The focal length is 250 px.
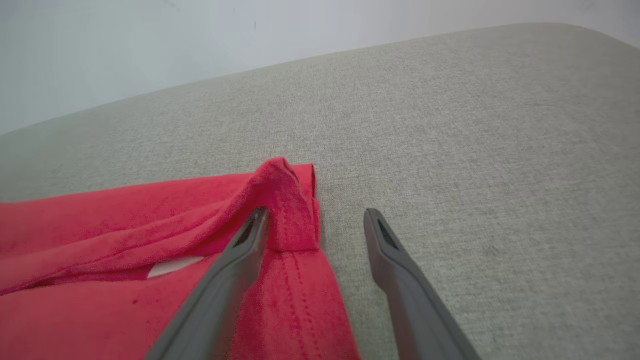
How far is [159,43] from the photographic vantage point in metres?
0.532

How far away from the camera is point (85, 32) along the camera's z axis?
506 mm

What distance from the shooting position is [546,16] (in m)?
0.510

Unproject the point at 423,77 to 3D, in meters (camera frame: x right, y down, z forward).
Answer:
(0.094, -0.091, 0.217)

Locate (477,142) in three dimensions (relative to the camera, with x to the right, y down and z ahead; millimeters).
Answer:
(100, -23, 152)

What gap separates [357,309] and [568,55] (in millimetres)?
303

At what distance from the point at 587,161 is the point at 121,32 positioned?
75.7cm

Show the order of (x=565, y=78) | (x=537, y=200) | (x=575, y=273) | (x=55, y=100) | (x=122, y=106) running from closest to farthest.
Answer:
(x=575, y=273), (x=537, y=200), (x=565, y=78), (x=122, y=106), (x=55, y=100)

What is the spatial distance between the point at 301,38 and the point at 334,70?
0.346 metres

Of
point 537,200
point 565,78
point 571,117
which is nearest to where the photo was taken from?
point 537,200

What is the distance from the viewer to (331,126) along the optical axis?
0.184 meters

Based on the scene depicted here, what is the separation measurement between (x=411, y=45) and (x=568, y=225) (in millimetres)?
250

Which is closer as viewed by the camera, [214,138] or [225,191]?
[225,191]

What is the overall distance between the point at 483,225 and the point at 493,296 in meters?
0.033

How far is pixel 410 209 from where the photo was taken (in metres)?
0.127

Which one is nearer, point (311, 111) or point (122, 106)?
point (311, 111)

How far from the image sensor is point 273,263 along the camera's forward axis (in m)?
0.102

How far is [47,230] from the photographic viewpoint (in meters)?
0.129

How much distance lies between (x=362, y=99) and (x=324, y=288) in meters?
0.158

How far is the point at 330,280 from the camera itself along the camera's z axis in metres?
0.097

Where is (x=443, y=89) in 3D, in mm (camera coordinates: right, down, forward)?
(102, -73, 197)

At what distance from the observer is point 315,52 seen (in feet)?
1.843

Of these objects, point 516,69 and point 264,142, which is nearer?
point 264,142
